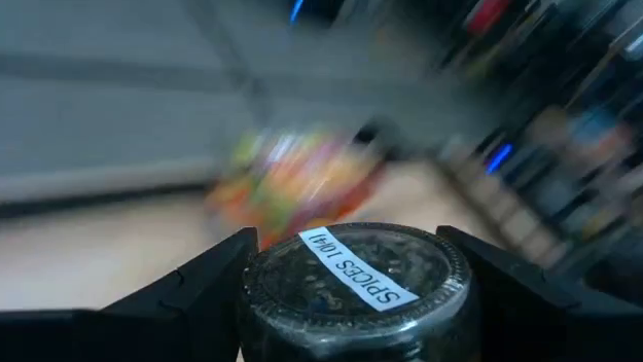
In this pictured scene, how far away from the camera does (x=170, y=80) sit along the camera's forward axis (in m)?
1.867

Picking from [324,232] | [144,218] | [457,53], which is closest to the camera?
[324,232]

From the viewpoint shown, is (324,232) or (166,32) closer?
(324,232)

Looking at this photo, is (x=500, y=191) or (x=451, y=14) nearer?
(x=500, y=191)

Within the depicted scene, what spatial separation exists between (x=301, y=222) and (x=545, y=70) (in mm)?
4521

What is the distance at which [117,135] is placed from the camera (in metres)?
1.453

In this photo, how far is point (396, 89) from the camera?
3245mm

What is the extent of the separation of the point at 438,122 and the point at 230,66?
6.537 feet

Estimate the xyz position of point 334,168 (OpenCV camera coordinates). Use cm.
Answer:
(1.3, -1.3, 33.2)

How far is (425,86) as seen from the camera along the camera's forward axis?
3.667m

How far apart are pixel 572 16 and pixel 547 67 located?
520 millimetres

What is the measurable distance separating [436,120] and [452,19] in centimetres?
209.3

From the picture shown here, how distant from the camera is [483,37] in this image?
4.147m

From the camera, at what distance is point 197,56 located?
2.143 m

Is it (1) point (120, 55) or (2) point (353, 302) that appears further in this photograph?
(1) point (120, 55)

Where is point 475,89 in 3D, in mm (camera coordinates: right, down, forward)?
(2029, -1196, 4369)

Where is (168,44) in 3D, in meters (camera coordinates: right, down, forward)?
(-0.963, -0.857, 2.086)

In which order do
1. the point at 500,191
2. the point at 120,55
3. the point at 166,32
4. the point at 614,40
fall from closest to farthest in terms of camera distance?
the point at 500,191
the point at 120,55
the point at 166,32
the point at 614,40

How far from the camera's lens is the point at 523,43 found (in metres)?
3.892

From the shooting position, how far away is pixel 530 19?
376.6cm

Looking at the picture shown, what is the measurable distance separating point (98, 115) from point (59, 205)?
1439mm

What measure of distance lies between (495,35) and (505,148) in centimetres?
264.6

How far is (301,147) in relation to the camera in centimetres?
33.9
